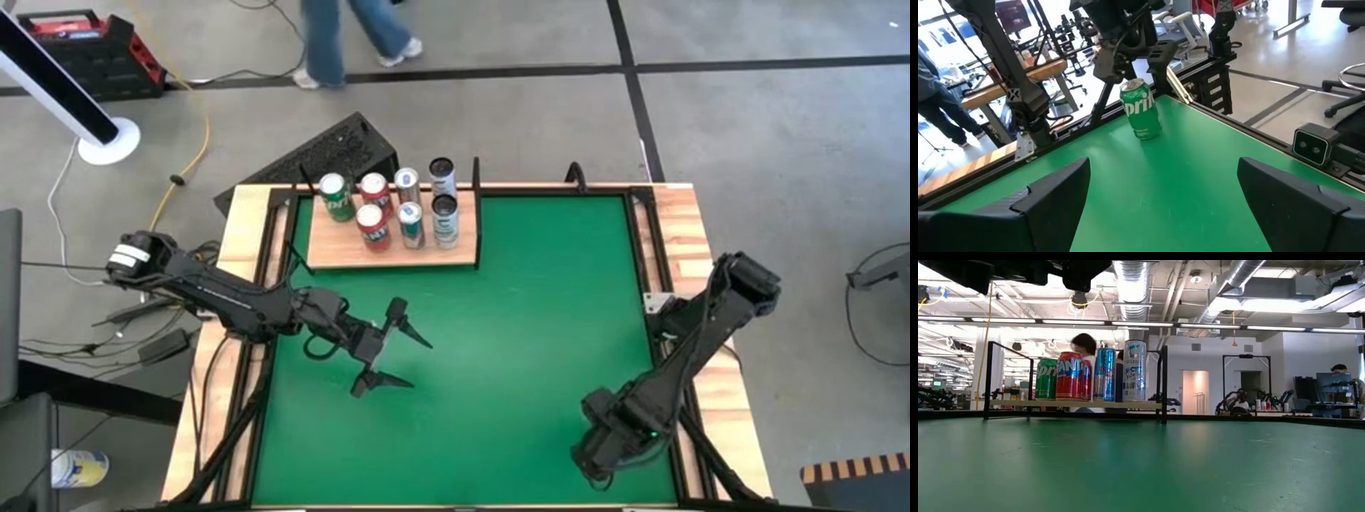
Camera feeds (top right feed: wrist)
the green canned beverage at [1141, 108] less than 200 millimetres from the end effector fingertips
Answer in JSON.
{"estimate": false}
